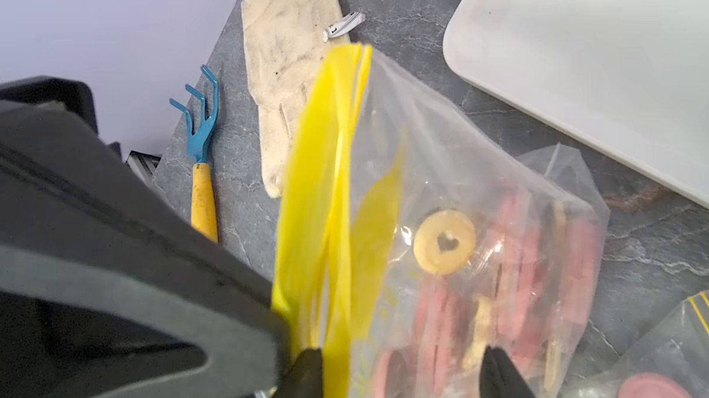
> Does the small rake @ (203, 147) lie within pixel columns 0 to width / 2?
Yes
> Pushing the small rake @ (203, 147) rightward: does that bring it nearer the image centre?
Yes
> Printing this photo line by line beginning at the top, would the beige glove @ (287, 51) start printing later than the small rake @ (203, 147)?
No
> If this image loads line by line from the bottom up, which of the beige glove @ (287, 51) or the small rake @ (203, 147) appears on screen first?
The small rake
